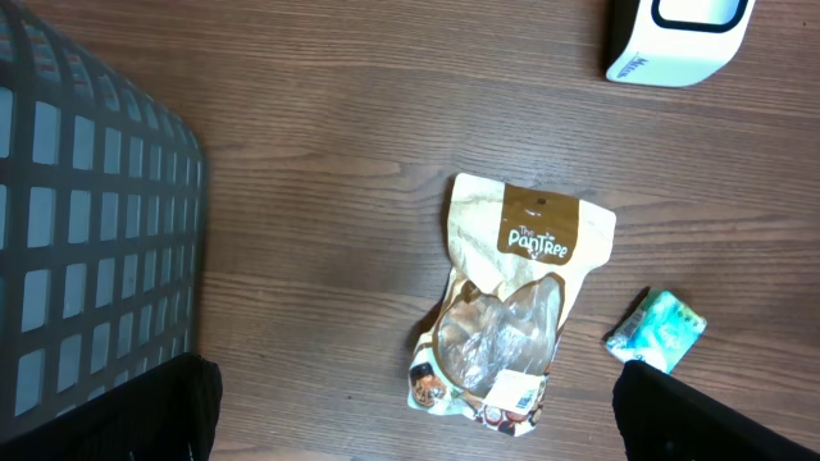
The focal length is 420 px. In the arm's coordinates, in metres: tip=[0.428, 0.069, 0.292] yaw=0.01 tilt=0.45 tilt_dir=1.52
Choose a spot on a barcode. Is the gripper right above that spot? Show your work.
Barcode: pixel (525, 398)
Going straight down, the gripper lands at: (401, 264)
Error right in the picture ~ 0.113 m
Error up in the picture ~ -0.118 m
Picture right, in the arm's axes = (cos(yaw), sin(yaw)) = (cos(0.01), sin(0.01)) = (1.000, 0.010)
Picture up, in the arm's axes = (-sin(yaw), cos(yaw)) = (-0.010, 1.000)
Move = error right * picture right + error up * picture up = 0.113 * (1.000, 0.010) + (-0.118) * (-0.010, 1.000) = (0.114, -0.117) m
Goal = tip + move = (0.428, 0.069) + (0.114, -0.117) = (0.542, -0.048) m
Length of the move = sqrt(0.114**2 + (-0.117)**2) = 0.163 m
Lined up (within 0.02 m)? 0.163 >= 0.02, so no
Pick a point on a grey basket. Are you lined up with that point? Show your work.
Grey basket: pixel (104, 165)
Going straight down, the gripper lands at: (401, 264)
Error right in the picture ~ -0.162 m
Error up in the picture ~ 0.067 m
Picture right, in the arm's axes = (cos(yaw), sin(yaw)) = (cos(0.01), sin(0.01)) = (1.000, 0.010)
Picture up, in the arm's axes = (-sin(yaw), cos(yaw)) = (-0.010, 1.000)
Move = error right * picture right + error up * picture up = -0.162 * (1.000, 0.010) + 0.067 * (-0.010, 1.000) = (-0.163, 0.065) m
Goal = tip + move = (0.428, 0.069) + (-0.163, 0.065) = (0.265, 0.134) m
Length of the move = sqrt((-0.163)**2 + 0.065**2) = 0.175 m
Lined up (within 0.02 m)? 0.175 >= 0.02, so no
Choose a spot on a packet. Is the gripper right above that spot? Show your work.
Packet: pixel (528, 236)
Going straight down, the gripper lands at: (401, 264)
Error right in the picture ~ 0.107 m
Error up in the picture ~ 0.029 m
Picture right, in the arm's axes = (cos(yaw), sin(yaw)) = (cos(0.01), sin(0.01)) = (1.000, 0.010)
Picture up, in the arm's axes = (-sin(yaw), cos(yaw)) = (-0.010, 1.000)
Move = error right * picture right + error up * picture up = 0.107 * (1.000, 0.010) + 0.029 * (-0.010, 1.000) = (0.107, 0.030) m
Goal = tip + move = (0.428, 0.069) + (0.107, 0.030) = (0.535, 0.099) m
Length of the move = sqrt(0.107**2 + 0.030**2) = 0.111 m
Lined up (within 0.02 m)? 0.111 >= 0.02, so no
